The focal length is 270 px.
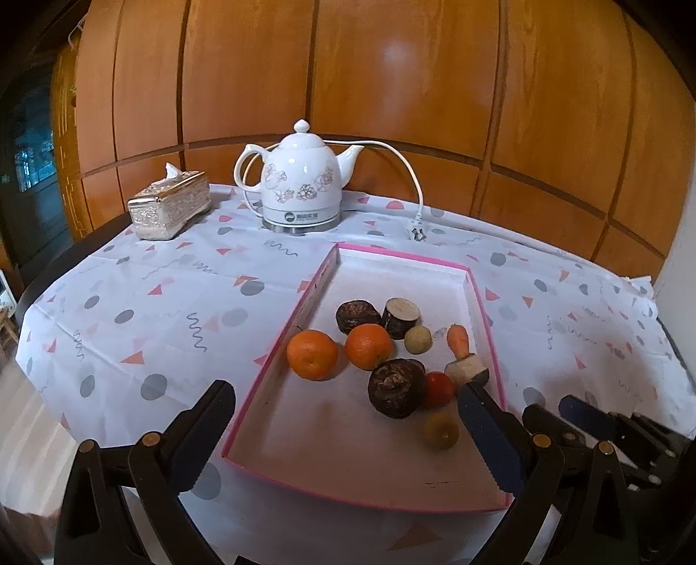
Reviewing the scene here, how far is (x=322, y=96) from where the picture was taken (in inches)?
17.23

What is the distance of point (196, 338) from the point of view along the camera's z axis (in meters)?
0.247

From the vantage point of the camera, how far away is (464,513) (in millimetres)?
129

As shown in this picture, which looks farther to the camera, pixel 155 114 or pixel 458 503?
pixel 155 114

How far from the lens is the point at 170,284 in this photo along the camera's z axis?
0.319 metres

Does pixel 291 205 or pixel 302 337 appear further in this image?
pixel 291 205

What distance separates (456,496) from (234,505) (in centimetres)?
15.4

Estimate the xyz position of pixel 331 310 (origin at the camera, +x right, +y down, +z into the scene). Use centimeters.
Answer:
(-1.5, 1.0, 29.0)

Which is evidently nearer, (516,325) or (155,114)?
(516,325)

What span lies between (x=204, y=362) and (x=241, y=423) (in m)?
0.096

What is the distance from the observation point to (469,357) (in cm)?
20.8

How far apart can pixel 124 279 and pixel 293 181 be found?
326mm

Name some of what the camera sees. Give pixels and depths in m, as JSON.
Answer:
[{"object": "red tomato", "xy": [439, 389], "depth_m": 0.191}, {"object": "silver tissue box", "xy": [169, 210], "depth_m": 0.410}, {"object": "pink-rimmed tray", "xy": [476, 295], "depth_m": 0.289}, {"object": "yellow-green fruit", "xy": [441, 430], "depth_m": 0.163}, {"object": "carrot", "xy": [458, 341], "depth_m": 0.241}, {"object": "white floral kettle", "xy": [302, 187], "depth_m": 0.402}]

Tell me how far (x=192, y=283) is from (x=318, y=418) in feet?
0.843

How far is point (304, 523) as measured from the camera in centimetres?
12.7

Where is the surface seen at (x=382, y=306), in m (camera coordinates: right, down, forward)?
(0.041, 0.005, 0.300)

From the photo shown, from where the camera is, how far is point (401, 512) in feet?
0.442

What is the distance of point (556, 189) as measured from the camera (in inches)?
16.76
